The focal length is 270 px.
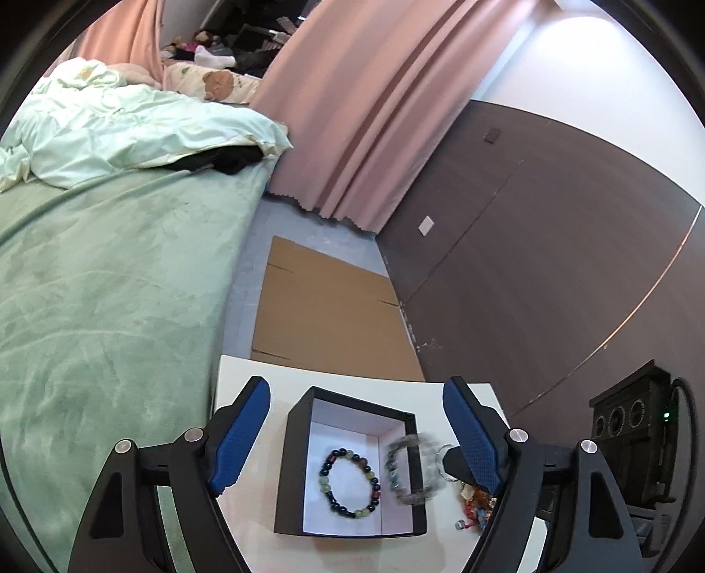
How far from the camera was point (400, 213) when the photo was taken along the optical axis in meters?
1.591

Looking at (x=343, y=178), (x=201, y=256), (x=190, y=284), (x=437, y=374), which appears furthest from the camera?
(x=343, y=178)

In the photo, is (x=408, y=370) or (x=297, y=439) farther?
(x=408, y=370)

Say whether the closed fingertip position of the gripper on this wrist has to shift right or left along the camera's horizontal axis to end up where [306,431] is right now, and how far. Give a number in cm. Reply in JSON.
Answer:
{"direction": "left", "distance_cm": 3.2}

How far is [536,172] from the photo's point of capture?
771mm

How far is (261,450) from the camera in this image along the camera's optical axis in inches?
7.59

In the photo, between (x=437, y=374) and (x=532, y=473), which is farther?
(x=437, y=374)

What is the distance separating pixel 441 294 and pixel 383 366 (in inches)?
15.64

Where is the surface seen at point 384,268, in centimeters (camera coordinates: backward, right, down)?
(-156.0, 17.3, -22.0)

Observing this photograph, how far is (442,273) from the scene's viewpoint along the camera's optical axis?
114.1 centimetres

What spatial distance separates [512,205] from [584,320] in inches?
20.90

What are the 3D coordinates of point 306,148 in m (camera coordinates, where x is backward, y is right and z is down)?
(-1.259, -0.258, -0.846)

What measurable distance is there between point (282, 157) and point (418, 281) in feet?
3.217

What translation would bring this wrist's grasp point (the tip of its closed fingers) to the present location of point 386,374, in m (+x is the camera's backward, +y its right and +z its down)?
(-0.840, 0.116, 0.215)

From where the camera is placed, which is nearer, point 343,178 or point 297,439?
point 297,439

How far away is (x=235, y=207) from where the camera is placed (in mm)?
436

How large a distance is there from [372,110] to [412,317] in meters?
1.087

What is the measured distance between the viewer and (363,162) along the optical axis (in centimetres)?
135.1

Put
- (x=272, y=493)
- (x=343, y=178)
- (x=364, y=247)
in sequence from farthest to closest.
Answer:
(x=364, y=247) > (x=343, y=178) > (x=272, y=493)

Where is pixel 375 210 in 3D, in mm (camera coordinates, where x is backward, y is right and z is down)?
(-1570, 124, -579)

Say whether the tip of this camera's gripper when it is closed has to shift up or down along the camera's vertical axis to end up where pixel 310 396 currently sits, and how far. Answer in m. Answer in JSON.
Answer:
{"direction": "down", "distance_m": 0.032}

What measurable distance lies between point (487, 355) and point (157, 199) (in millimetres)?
975

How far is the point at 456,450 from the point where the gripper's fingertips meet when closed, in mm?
77

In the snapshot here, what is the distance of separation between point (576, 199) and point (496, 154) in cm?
50.6

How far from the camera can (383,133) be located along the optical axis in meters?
1.234

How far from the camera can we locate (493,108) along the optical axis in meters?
1.012

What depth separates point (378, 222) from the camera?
165.5 cm
